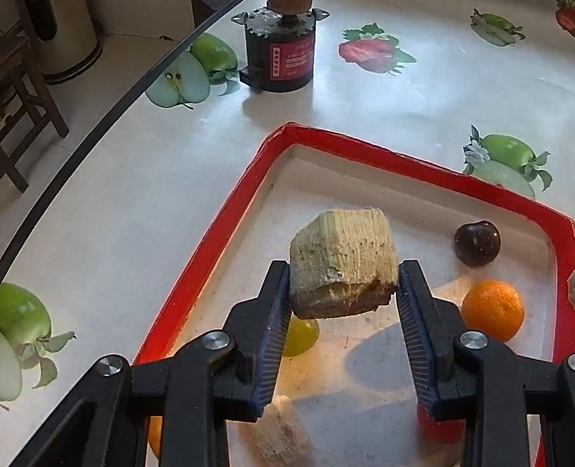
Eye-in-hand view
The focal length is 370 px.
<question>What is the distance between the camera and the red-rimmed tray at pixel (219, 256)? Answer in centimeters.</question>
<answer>19.4 cm</answer>
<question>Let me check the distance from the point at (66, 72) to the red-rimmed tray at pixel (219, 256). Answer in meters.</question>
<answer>1.882 m</answer>
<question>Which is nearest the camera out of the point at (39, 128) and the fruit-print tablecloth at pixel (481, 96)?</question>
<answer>the fruit-print tablecloth at pixel (481, 96)</answer>
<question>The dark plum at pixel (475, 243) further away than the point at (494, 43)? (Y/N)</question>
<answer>N</answer>
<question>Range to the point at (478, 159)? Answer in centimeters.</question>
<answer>24.4 cm</answer>
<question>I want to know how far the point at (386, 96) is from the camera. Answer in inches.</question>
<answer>11.0 in</answer>
